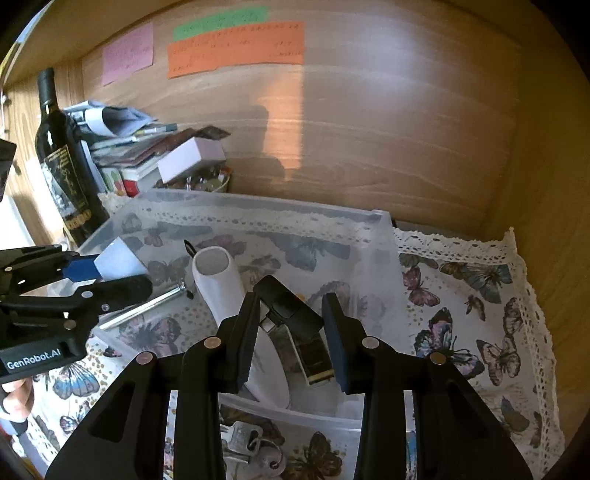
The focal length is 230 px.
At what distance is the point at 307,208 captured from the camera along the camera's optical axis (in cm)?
18.9

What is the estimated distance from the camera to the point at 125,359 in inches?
5.40

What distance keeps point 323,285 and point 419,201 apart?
0.668 feet

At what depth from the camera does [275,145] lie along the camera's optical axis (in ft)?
0.953

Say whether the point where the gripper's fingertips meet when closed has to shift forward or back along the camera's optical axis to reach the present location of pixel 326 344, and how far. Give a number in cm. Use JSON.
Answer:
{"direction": "forward", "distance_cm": 2.7}

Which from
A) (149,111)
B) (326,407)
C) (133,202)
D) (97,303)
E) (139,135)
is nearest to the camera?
(97,303)

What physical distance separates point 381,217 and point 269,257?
0.393 ft

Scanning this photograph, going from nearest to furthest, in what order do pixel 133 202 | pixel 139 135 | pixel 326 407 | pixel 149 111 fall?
pixel 326 407, pixel 133 202, pixel 139 135, pixel 149 111

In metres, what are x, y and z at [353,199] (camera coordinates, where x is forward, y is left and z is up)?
(0.316, -0.092, 0.065)

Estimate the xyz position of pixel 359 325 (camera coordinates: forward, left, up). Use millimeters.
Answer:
(90, -30, -34)

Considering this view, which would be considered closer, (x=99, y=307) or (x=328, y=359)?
(x=99, y=307)

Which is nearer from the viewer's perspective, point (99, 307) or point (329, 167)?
point (99, 307)

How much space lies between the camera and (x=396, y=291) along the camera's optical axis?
11.7 cm

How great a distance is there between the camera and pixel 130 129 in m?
0.249

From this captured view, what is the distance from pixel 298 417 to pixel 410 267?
0.674ft

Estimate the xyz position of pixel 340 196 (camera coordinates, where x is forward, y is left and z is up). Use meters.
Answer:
(0.318, -0.074, 0.069)

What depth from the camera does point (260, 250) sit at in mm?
245

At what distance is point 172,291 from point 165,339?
0.155 feet

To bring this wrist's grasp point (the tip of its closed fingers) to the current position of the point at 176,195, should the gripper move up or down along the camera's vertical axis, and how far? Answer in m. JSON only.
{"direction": "up", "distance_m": 0.089}

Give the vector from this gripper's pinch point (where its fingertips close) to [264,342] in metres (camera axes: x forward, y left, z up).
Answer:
(0.014, 0.018, -0.029)

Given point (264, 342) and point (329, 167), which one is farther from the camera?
point (329, 167)

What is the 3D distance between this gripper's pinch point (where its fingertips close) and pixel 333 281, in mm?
95

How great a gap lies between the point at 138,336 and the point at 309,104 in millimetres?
314

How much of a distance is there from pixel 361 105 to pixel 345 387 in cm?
28.4

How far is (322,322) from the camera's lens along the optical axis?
4.45 inches

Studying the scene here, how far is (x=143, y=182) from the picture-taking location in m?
0.255

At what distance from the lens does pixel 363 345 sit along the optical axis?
0.249 feet
